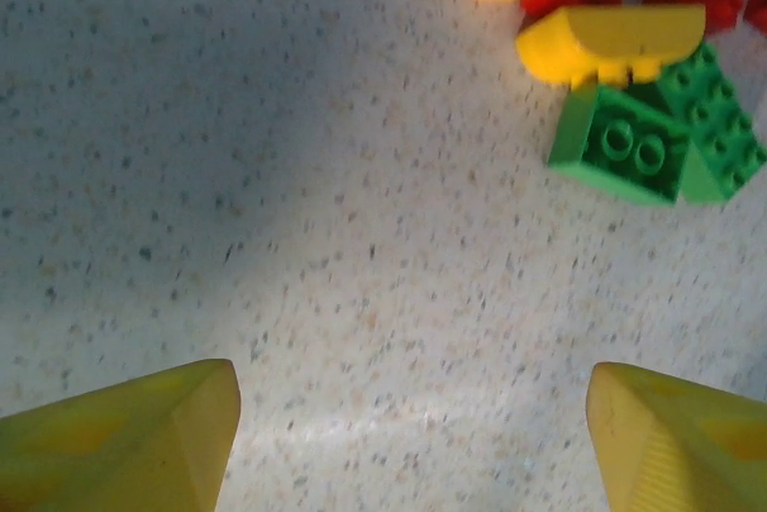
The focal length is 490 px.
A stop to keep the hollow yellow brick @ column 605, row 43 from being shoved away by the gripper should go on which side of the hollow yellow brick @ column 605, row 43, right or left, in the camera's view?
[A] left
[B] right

[B] right

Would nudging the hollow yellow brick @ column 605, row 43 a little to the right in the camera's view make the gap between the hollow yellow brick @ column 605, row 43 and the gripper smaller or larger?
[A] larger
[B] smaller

[A] larger

